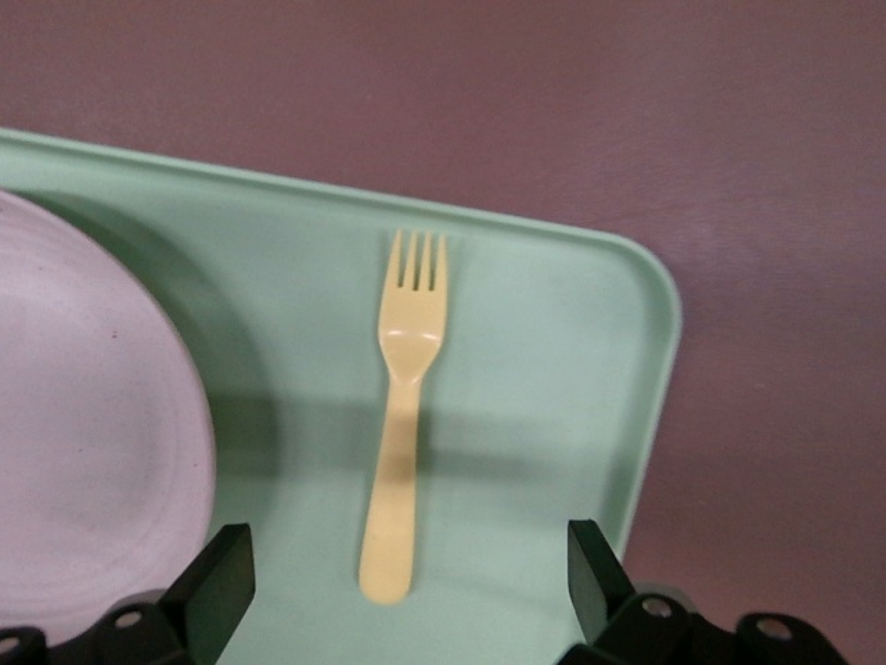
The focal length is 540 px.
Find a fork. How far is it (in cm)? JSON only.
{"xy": [413, 301], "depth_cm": 20.4}
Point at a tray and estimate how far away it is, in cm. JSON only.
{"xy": [546, 384], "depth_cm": 21.3}
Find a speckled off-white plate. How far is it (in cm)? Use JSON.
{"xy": [108, 470], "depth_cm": 22.0}
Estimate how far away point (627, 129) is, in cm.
19.7
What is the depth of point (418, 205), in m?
0.196
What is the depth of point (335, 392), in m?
0.215
